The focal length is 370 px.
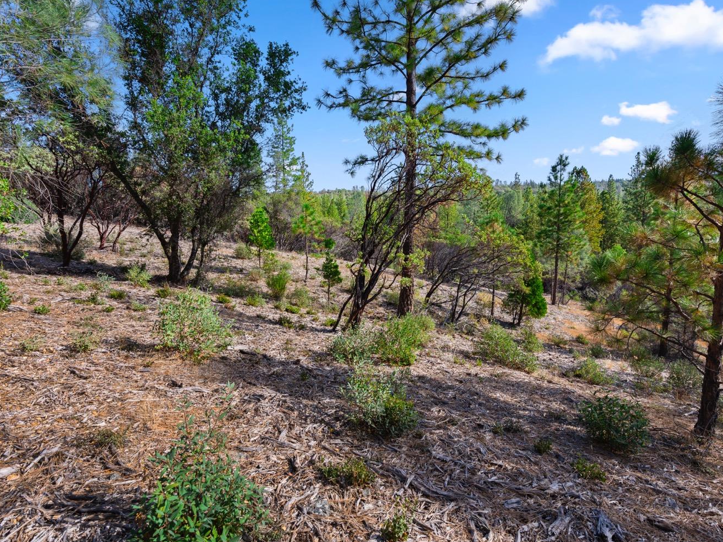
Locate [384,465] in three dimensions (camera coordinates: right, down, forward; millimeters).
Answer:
(212, 1790, 3407)

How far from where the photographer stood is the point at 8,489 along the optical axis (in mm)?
2489

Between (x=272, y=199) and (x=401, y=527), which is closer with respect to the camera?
(x=401, y=527)

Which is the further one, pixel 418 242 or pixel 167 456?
pixel 418 242

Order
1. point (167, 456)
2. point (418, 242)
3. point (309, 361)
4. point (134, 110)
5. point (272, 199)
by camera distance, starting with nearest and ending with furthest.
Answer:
point (167, 456)
point (309, 361)
point (134, 110)
point (418, 242)
point (272, 199)

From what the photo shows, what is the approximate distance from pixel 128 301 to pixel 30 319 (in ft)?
6.86

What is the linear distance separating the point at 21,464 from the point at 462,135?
1021 centimetres

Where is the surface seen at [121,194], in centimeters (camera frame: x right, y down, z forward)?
(-918, -292, 1396)

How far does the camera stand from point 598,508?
3.16 m

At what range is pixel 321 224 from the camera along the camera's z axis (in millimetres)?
20263

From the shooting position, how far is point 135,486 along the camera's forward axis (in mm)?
2641

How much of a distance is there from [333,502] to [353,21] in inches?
407

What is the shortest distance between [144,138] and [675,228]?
35.5 ft

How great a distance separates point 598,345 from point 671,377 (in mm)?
4219

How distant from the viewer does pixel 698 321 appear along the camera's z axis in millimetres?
4963

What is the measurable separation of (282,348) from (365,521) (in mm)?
4086

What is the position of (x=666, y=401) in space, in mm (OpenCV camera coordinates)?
(6232, 2677, 7680)

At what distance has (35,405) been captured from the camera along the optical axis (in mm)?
3541

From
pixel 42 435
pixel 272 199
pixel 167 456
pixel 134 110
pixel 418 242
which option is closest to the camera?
pixel 167 456

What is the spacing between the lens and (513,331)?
1515 cm

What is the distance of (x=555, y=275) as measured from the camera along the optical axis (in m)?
25.7

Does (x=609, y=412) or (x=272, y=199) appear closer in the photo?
(x=609, y=412)

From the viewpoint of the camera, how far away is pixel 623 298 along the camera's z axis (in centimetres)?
572
